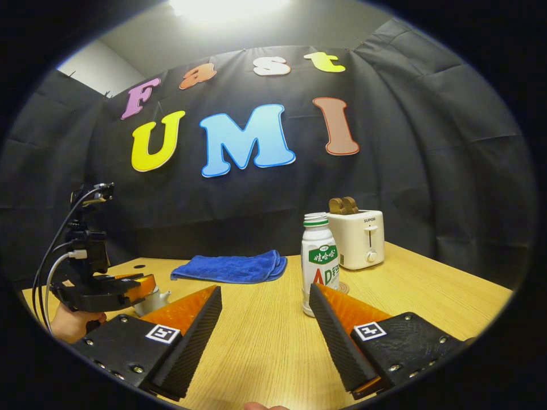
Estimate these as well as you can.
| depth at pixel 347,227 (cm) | 42 |
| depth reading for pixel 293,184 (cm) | 64 |
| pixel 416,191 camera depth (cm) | 59 |
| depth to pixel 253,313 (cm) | 28 |
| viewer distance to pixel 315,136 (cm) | 64 |
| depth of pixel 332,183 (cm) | 65 |
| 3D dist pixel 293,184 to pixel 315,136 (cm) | 24 |
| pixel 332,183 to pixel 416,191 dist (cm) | 39 |
